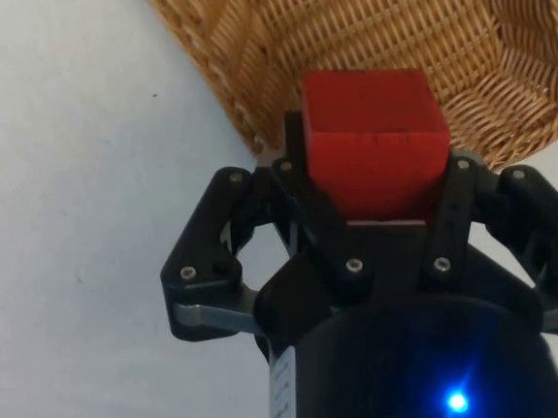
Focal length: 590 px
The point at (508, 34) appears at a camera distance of 36.7 cm.
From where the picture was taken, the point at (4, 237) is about 44.9 cm away.
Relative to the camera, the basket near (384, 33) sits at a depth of 36.3 cm.
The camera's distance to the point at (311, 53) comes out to 36.5 cm.
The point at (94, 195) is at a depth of 43.2 cm.
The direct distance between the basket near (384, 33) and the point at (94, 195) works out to 23.1 cm.
